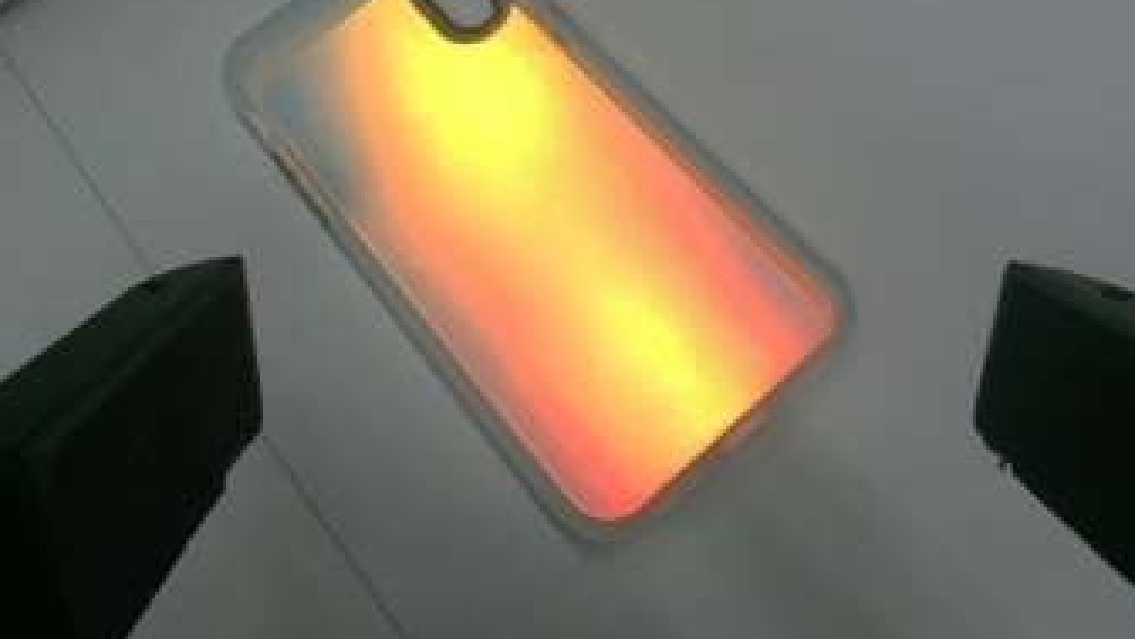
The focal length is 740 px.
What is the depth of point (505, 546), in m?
0.144
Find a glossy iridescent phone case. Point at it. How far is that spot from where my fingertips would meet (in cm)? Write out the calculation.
Where the fingertips would meet: pixel (604, 289), depth ≈ 11.2 cm
Glossy iridescent phone case: pixel (602, 289), depth ≈ 16.0 cm
Ahead = object depth − fingertip depth = 16.0 − 11.2 = 4.8 cm
Right of the fingertips ≈ 0.4 cm
Down from the fingertips ≈ 0.3 cm
Distance = √(ahead² + right² + down²) = √(4.8² + 0.4² + 0.3²) = 4.8 cm
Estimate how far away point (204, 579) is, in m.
0.146
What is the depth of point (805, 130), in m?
0.170
